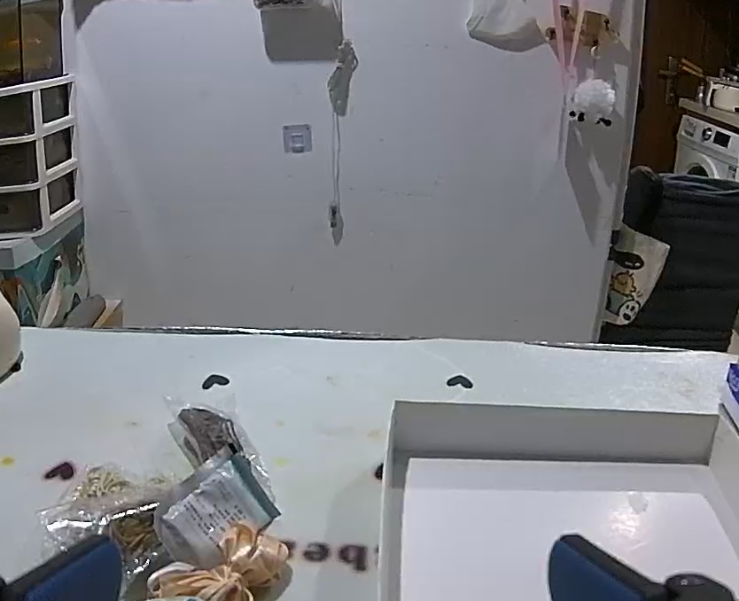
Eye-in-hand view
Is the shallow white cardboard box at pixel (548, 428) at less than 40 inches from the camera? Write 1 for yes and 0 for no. 1
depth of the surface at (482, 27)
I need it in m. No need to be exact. 1.21 meters, roughly.
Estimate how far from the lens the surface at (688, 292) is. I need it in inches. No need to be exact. Roughly 58 inches.
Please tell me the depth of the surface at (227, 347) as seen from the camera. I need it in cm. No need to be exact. It's roughly 76 centimeters from the lens.
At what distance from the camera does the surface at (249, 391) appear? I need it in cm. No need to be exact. Roughly 67 centimeters from the viewpoint.
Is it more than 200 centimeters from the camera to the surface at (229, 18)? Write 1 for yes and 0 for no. 0
